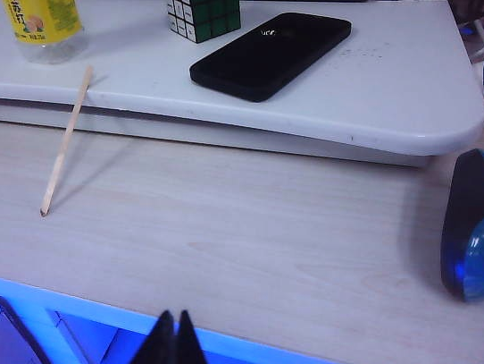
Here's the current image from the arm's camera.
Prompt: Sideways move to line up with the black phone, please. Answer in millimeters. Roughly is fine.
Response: right: 33

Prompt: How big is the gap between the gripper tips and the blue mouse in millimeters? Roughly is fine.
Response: 187

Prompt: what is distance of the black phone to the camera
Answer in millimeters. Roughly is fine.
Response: 346

